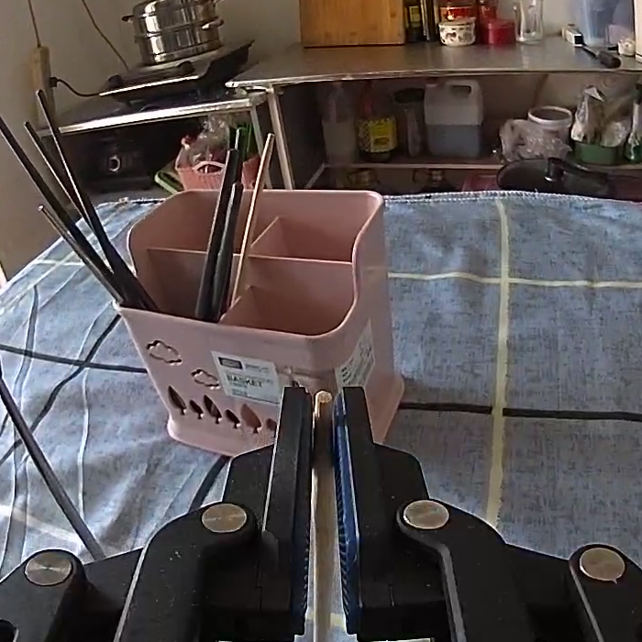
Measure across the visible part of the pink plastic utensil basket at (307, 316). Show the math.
Real size ≈ 15.4 cm
Opposite edges: (128, 331), (389, 303)
Size in the image = √((389 − 128)² + (331 − 303)²) = 262 px
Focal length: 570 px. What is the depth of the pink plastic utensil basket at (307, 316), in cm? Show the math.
Distance = focal length × real size ÷ size in the image = 570 × 15.4 ÷ 262 = 33.5 cm
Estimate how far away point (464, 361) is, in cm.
38.4
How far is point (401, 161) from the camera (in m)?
1.584
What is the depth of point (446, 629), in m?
0.065
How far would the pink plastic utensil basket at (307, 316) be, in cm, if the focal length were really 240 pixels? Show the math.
Distance = focal length × real size ÷ size in the image = 240 × 15.4 ÷ 262 = 14.1 cm
